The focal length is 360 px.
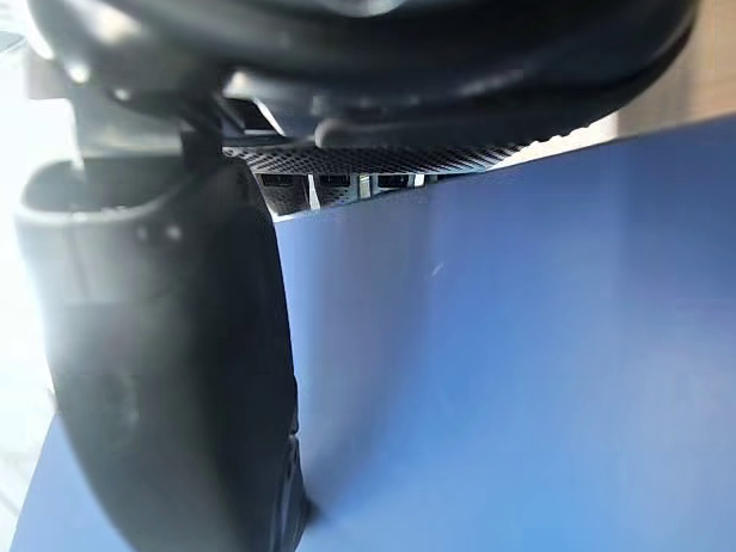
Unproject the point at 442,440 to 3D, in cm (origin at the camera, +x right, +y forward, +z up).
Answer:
(1.6, 7.9, -3.6)

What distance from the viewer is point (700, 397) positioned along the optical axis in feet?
0.183

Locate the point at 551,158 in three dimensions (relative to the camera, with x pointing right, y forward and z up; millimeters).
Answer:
(31, 61, 20)

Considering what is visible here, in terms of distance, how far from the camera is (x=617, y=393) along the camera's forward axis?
0.062 meters

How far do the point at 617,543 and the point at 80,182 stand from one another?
0.308 feet

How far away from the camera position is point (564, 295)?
5.7cm

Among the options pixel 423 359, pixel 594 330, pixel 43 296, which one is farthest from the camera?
pixel 423 359

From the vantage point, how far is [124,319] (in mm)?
42

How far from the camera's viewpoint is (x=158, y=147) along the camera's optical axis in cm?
4.4

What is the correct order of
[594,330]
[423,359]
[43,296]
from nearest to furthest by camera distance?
[43,296], [594,330], [423,359]

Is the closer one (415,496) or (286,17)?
(286,17)

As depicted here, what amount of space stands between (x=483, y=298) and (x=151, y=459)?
0.057 meters

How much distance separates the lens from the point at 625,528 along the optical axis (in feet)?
0.191

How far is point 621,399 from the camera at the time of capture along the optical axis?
0.203 feet

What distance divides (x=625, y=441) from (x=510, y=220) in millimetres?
42

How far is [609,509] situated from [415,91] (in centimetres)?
7.4

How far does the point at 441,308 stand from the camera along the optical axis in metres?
0.074

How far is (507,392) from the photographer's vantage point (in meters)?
0.073

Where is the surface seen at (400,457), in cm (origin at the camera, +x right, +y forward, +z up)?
(0.8, 8.4, -4.2)

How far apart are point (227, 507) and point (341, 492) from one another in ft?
0.148

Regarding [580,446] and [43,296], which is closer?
[43,296]

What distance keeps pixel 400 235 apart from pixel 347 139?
2.7 cm

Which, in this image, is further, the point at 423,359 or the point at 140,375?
the point at 423,359
